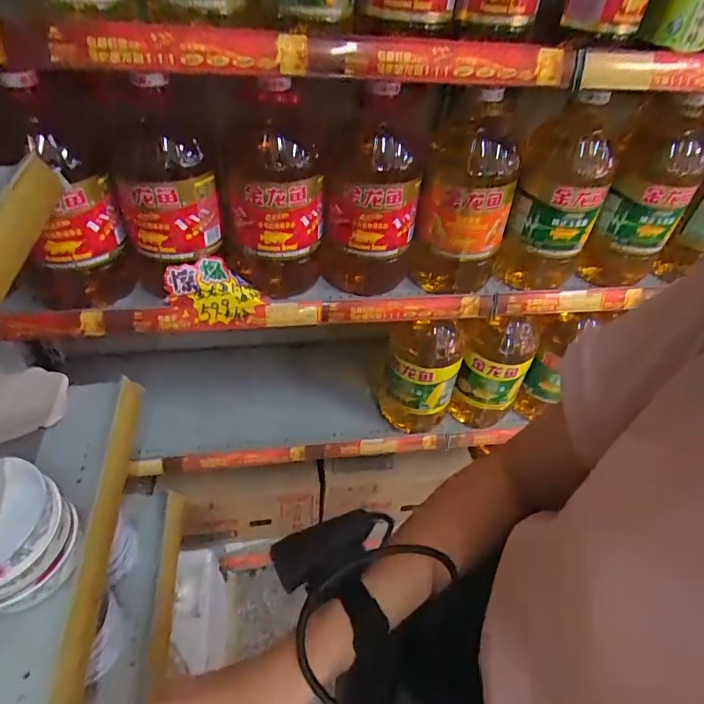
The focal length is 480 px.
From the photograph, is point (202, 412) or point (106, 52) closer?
point (106, 52)

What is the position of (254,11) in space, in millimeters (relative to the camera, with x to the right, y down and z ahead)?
(-125, -435, 620)

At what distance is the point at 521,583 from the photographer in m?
0.291

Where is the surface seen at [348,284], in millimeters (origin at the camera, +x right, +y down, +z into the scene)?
(-6, -123, 889)

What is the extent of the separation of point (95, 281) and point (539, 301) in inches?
30.25

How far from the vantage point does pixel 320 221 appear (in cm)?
77.3

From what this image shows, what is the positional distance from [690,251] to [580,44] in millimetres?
531

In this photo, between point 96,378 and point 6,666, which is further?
point 96,378

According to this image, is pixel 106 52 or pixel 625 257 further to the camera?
pixel 625 257

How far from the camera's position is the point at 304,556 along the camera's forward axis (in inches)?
13.23

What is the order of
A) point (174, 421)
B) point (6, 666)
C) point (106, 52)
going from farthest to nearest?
point (174, 421), point (106, 52), point (6, 666)

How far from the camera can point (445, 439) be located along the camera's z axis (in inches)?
45.83

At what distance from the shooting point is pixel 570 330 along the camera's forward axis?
110.4 centimetres

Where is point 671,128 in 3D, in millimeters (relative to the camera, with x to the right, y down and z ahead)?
(484, -338, 734)

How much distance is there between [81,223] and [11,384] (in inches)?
9.69

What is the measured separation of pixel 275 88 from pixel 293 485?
0.947 m

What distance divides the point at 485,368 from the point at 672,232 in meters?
0.420

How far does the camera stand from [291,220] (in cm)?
72.9

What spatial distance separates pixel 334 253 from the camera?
32.03 inches

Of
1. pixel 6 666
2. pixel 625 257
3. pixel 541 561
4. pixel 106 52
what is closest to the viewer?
pixel 541 561

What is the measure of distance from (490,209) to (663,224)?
0.322 metres

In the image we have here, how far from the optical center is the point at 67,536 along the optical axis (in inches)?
18.40

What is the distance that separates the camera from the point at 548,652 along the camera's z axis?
0.839 ft
